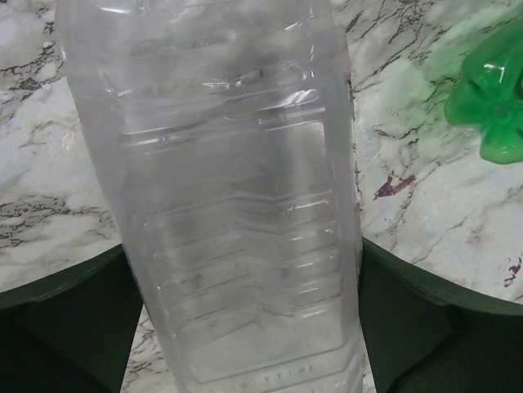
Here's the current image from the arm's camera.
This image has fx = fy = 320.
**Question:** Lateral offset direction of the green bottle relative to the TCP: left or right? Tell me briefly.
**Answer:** Pretty sure it's right.

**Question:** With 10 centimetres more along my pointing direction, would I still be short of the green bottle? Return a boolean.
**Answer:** false

